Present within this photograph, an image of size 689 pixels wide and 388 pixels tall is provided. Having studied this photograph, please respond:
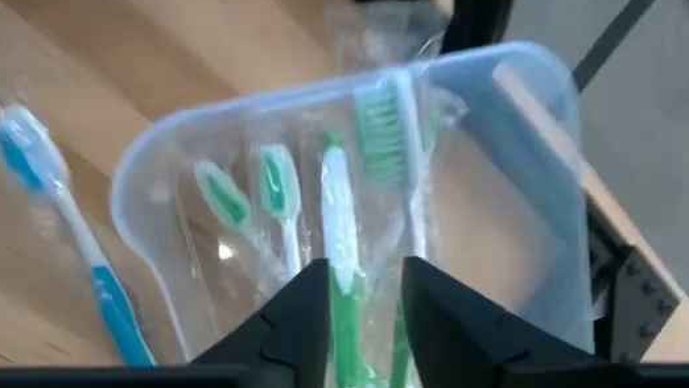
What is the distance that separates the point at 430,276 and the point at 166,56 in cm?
13.5

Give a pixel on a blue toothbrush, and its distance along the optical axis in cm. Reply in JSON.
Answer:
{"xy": [112, 301], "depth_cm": 16.6}

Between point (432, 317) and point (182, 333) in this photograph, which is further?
point (182, 333)

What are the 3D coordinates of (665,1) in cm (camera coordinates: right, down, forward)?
(105.4, -63.0, 142.6)

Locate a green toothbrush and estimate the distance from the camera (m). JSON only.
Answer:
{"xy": [341, 246], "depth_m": 0.165}

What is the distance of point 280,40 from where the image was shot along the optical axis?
0.587 feet

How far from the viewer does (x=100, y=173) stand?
162 millimetres

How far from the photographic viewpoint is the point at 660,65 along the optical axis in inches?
57.75

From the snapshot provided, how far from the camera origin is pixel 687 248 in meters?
1.681

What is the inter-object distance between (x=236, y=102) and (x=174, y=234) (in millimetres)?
60

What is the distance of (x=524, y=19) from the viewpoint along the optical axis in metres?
1.232

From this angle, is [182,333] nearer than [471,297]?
No

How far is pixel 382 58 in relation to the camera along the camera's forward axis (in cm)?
18.8

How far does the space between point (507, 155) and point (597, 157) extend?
142.3 cm

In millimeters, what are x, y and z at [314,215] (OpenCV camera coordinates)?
(-12, 9, 172)

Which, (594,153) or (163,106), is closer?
(163,106)

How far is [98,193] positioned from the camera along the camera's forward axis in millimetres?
162

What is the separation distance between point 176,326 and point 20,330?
2.28 inches

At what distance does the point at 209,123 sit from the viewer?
0.550 ft
